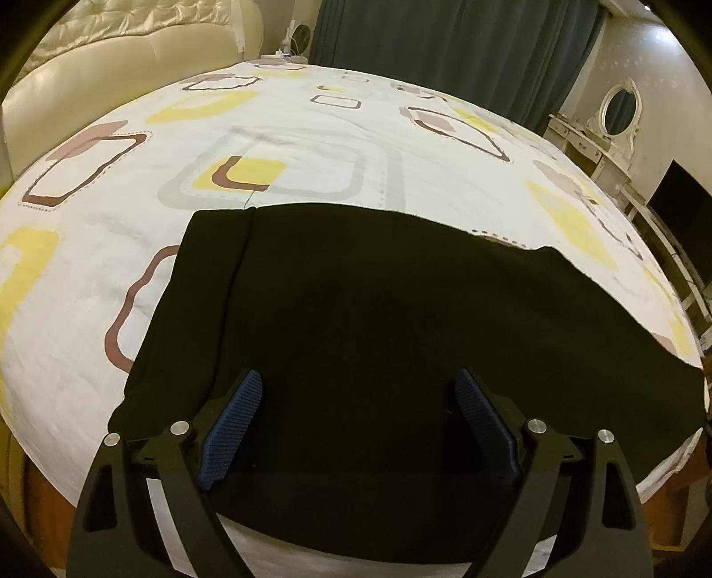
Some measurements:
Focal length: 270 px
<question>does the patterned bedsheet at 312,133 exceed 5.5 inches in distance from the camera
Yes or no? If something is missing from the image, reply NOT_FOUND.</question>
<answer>yes</answer>
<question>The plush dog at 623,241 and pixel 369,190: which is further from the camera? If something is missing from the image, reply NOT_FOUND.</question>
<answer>NOT_FOUND</answer>
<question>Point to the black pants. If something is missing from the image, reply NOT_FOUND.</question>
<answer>356,319</answer>
